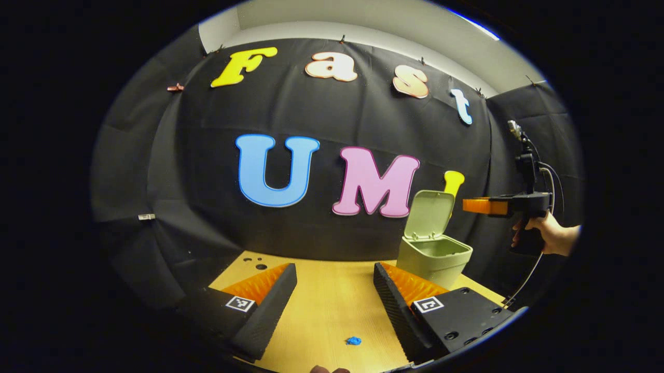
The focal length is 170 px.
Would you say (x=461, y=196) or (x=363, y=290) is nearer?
(x=363, y=290)

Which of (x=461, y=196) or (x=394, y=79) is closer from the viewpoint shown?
(x=394, y=79)

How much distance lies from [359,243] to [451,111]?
90.7 centimetres

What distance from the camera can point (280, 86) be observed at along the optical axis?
519 millimetres

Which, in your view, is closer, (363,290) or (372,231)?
(363,290)

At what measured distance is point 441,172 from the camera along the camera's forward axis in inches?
27.09

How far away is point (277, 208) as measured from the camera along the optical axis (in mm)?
654

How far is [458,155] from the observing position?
2.232 feet

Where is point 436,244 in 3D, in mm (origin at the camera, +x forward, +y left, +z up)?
(544, -411, -244)

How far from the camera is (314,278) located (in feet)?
2.010

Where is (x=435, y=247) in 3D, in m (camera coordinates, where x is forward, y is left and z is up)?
(0.549, -0.413, -0.264)

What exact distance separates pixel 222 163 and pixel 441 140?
100.4 centimetres

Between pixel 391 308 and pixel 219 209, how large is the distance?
758mm

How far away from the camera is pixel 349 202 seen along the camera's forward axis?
679 mm

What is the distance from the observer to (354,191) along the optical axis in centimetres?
67.0

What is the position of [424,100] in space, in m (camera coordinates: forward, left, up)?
(0.600, -0.432, 0.491)

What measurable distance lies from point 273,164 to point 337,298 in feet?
2.040

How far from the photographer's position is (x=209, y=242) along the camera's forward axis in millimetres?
627

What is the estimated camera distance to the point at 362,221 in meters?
0.702

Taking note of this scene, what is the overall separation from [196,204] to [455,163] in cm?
131.3

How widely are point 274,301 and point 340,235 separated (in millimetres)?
654
